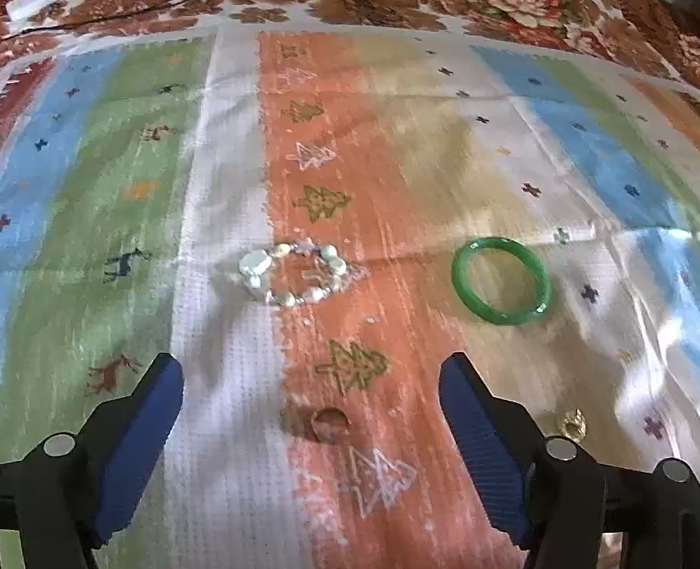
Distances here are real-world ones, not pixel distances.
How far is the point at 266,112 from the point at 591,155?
35.5 cm

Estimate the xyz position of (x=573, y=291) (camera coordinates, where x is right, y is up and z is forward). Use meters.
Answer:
(0.169, -0.008, 0.300)

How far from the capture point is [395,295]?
28.5 centimetres

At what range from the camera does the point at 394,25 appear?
1.934 ft

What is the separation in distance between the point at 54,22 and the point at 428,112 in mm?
655

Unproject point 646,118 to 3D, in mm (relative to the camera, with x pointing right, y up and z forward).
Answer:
(475, 246, 535)

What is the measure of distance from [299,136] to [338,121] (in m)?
0.046

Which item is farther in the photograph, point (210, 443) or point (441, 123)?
point (441, 123)

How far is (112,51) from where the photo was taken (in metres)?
0.464

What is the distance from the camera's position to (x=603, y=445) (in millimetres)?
227

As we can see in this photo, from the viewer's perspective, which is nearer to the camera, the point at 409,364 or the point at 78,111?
the point at 409,364

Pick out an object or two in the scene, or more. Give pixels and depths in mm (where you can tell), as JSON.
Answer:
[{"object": "green bangle", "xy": [499, 281]}, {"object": "brown ring", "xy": [329, 423]}, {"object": "white bead bracelet", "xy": [295, 274]}, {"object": "striped cloth", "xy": [231, 528], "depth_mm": 181}, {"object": "small gold ring", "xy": [573, 423]}]

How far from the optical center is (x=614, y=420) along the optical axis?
0.777 ft

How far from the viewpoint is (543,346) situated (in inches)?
10.69

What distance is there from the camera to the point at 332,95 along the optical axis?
42.7 cm

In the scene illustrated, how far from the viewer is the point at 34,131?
0.352 meters

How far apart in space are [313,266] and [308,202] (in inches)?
2.51

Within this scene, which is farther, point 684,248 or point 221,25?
point 221,25
